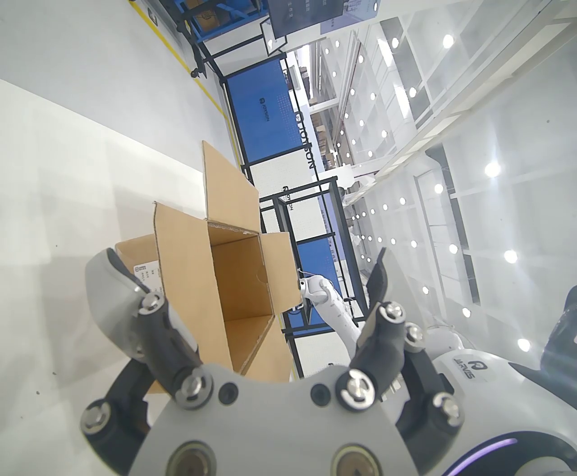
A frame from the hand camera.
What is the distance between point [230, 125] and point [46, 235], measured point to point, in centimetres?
approx. 350.2 centimetres
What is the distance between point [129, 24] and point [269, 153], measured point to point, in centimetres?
approx. 215.6 centimetres
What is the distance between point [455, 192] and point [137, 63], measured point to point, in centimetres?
approx. 532.6 centimetres
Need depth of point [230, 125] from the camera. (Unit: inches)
approx. 127.3 inches
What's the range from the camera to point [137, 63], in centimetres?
approx. 139.6 centimetres
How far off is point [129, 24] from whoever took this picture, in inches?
approx. 54.2 inches
